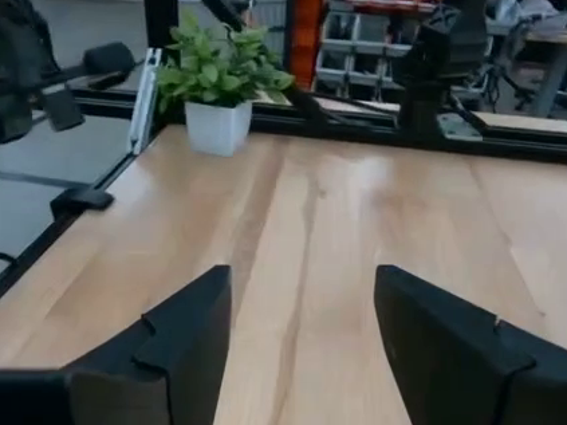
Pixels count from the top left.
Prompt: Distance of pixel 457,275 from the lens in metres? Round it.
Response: 0.4 m

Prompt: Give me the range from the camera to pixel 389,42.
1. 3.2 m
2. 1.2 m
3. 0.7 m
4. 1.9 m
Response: 4.

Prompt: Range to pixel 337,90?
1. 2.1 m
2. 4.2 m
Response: 1.

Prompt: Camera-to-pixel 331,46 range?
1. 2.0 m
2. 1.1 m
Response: 1.

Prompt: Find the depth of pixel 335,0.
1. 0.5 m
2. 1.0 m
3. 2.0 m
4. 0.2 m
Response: 3.

